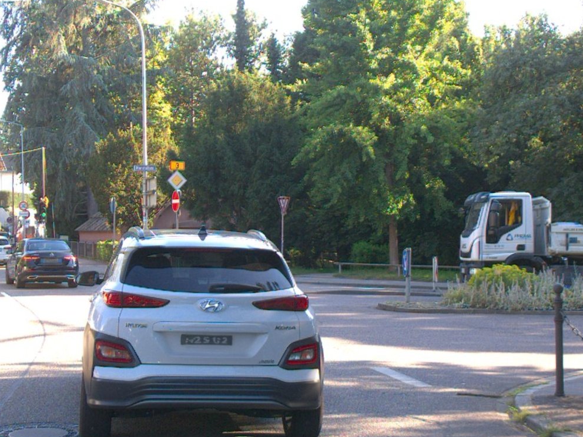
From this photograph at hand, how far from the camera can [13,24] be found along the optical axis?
6446 cm

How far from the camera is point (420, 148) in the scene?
4043cm

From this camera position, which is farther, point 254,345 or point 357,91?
point 357,91

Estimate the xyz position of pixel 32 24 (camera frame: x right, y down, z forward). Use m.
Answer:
(-18.10, -12.91, 65.24)

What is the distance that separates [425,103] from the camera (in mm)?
38829

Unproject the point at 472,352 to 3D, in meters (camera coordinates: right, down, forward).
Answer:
(2.61, 1.85, 14.01)

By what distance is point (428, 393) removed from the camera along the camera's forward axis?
32.0 feet

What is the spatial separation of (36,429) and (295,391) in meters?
2.28

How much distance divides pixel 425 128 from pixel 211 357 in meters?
32.2

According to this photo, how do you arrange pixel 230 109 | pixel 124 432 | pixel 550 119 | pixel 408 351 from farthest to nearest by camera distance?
1. pixel 230 109
2. pixel 550 119
3. pixel 408 351
4. pixel 124 432

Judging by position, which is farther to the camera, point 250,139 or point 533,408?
point 250,139

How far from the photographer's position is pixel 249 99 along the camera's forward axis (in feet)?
139

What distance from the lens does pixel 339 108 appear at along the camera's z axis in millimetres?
40504

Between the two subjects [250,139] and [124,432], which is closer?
[124,432]

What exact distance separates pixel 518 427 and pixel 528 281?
14.5m

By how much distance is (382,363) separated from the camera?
39.7 ft

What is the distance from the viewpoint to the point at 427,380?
10.8m

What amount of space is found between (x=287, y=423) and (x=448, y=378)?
4404mm

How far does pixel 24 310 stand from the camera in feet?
62.8

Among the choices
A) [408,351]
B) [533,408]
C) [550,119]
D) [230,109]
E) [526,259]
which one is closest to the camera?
[533,408]

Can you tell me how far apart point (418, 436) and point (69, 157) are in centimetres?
5802

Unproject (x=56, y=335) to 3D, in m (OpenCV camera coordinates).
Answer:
(-3.58, 1.70, 14.26)

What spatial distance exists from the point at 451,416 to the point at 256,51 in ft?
234
